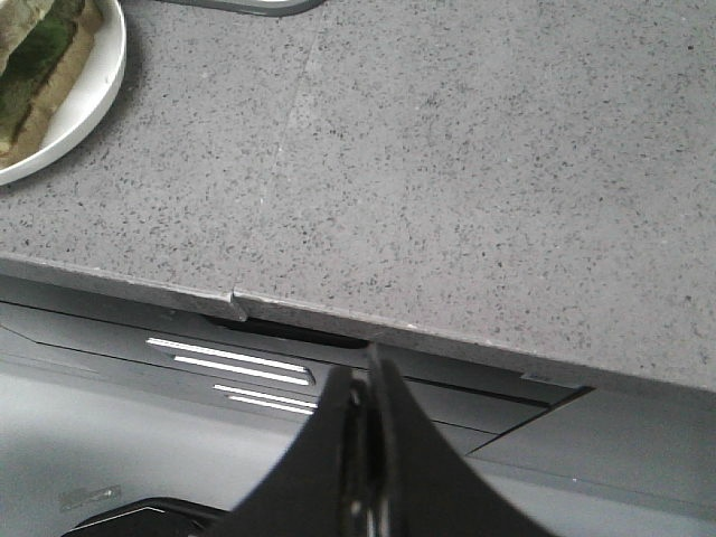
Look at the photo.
1. Work out how far the spot at (632, 224) is from the camera's viewpoint.
30.0 cm
2. So how far away from us is the spot at (192, 22) in this picture?
37.2 cm
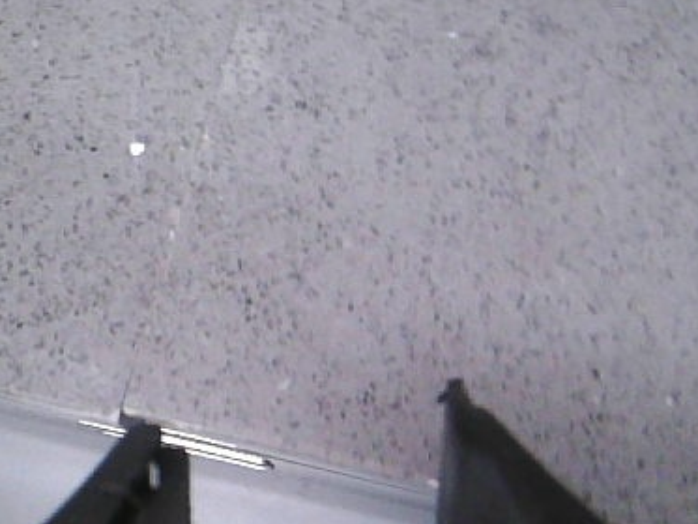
3. Work out how far the spot at (418, 500) is from the camera's viewpoint.
27.4 cm
4. So how far away from us is the spot at (335, 66) in this picture?
30.9 cm
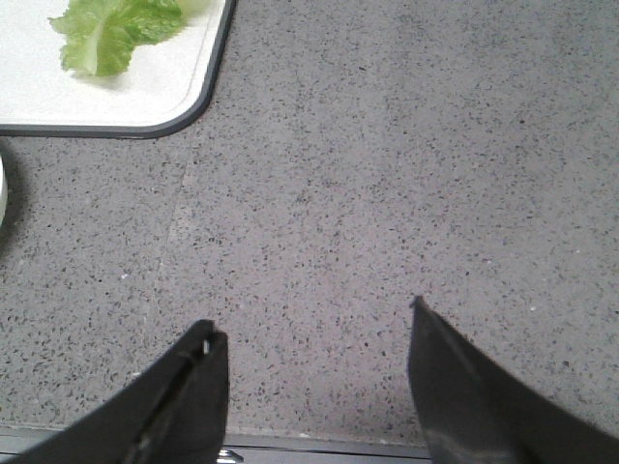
5. Work out how far the spot at (239, 72) is from the camera's viewpoint.
38.5 cm
6. So how far away from us is the spot at (325, 66) in this picture?
38.3 cm
